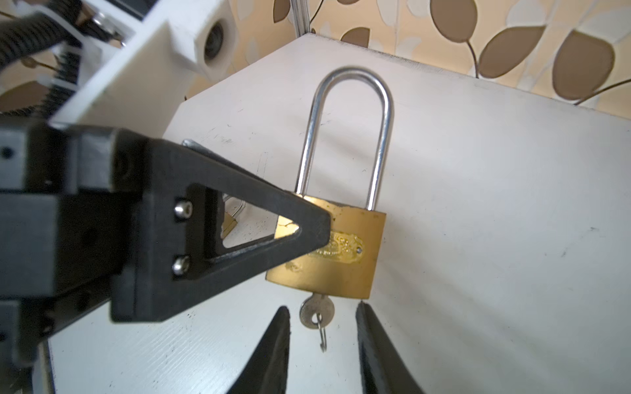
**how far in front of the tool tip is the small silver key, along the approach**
~0.020 m

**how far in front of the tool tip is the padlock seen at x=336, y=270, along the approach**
~0.024 m

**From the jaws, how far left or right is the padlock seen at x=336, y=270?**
0.008 m to the right

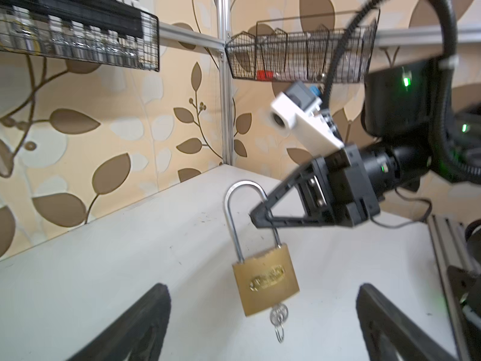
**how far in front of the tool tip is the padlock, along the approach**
~0.069 m

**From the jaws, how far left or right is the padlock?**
0.003 m to the right

